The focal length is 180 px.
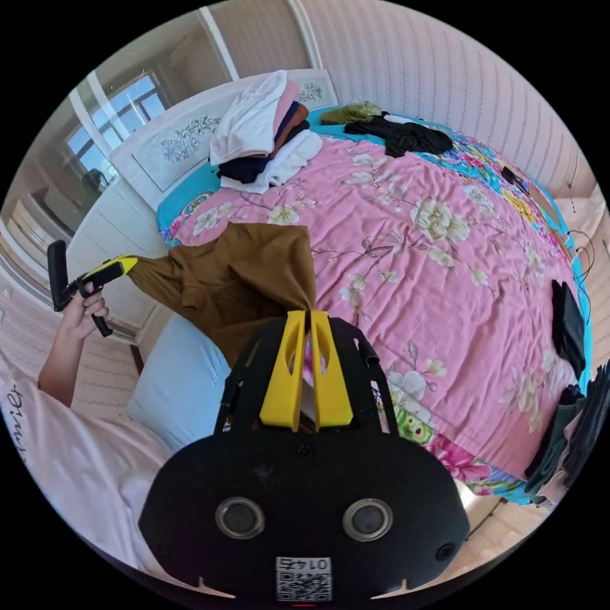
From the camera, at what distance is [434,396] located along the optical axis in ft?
0.731

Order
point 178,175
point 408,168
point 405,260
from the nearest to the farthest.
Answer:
point 405,260, point 408,168, point 178,175

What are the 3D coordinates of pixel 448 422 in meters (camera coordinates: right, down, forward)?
(0.233, 0.182, 0.202)

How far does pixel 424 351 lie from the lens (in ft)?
0.827

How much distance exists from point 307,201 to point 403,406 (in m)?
0.516

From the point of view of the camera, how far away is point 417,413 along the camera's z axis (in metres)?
0.228

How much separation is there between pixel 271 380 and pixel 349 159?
73.1cm

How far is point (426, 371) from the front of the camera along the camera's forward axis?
23.9 centimetres

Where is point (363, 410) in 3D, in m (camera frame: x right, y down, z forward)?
(0.022, 0.038, 0.060)

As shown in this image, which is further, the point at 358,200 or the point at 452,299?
the point at 358,200

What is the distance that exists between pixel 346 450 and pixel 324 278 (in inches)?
12.70

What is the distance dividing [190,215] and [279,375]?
814mm

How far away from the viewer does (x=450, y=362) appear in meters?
0.230

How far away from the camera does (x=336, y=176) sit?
0.469 meters

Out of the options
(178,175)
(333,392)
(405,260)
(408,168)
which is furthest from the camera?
(178,175)

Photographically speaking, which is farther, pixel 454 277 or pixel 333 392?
pixel 454 277

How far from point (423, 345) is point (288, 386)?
277 millimetres

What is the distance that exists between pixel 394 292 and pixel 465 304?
144 millimetres

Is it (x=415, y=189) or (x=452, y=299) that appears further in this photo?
(x=415, y=189)

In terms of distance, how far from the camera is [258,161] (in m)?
0.419

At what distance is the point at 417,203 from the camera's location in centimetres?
37.5

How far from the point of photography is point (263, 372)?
7.5 centimetres

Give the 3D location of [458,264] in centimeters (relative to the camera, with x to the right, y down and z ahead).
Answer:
(32.3, -9.9, 28.9)
